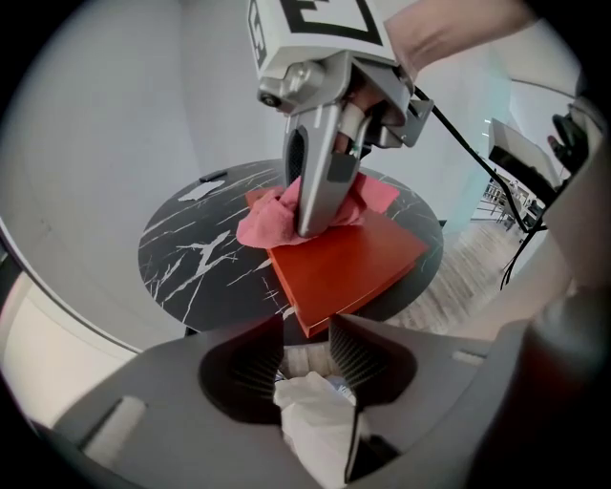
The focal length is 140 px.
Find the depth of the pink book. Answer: not in this picture
